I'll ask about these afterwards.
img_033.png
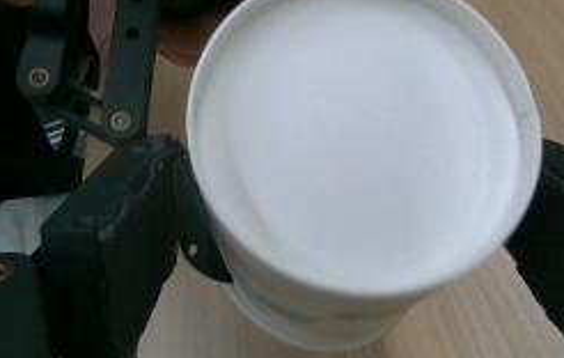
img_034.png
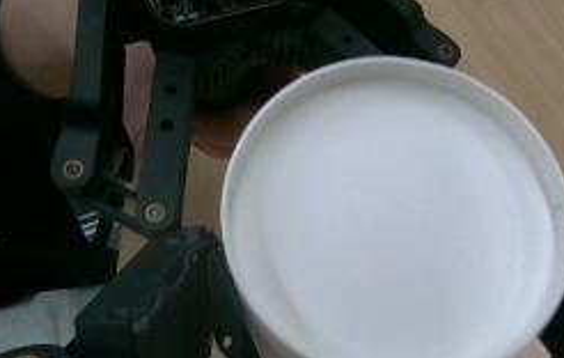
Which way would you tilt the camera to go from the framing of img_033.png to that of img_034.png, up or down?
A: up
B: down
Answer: A
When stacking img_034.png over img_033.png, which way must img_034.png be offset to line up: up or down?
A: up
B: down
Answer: A
